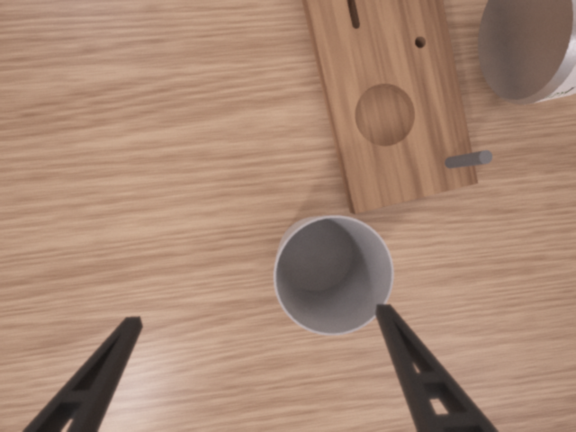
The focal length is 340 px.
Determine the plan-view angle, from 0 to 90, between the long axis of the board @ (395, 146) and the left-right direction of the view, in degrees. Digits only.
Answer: 76
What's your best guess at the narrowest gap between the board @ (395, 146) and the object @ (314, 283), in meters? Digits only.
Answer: 0.011
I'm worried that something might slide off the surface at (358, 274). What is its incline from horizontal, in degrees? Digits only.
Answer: 85
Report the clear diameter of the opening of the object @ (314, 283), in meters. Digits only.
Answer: 0.065
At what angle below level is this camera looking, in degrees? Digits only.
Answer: 84
